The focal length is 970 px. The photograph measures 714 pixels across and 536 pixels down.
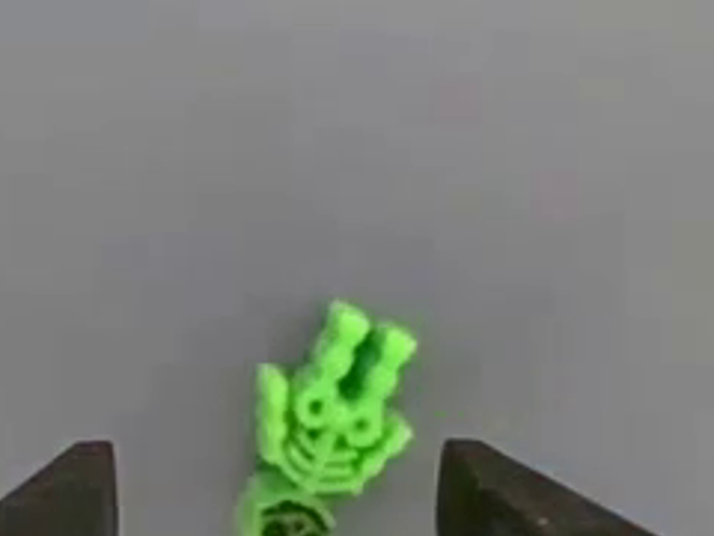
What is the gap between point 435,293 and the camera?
0.127 m

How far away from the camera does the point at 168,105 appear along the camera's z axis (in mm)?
117

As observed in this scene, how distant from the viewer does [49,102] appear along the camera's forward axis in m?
0.114

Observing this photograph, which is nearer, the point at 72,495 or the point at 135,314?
the point at 72,495

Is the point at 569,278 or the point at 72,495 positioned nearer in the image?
the point at 72,495

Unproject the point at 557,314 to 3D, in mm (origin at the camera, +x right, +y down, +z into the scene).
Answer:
(25, 6, 131)

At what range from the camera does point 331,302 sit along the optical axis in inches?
4.90

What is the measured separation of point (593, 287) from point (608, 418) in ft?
0.060

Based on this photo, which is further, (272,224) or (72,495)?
(272,224)

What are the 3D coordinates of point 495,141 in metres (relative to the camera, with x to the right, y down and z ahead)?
(0.016, -0.016, 0.126)

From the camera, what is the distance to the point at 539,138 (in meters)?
0.127

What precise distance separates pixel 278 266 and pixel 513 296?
0.101 ft

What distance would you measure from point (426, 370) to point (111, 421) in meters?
0.042

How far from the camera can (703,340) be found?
0.445ft

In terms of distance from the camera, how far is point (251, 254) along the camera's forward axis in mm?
122

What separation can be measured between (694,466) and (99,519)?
0.290 ft

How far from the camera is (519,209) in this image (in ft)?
0.419

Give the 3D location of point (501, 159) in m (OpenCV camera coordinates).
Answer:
(0.017, -0.013, 0.126)

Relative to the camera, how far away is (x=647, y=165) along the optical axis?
130mm

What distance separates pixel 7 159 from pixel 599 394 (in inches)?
3.26

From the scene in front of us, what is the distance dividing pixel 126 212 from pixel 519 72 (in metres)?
0.051
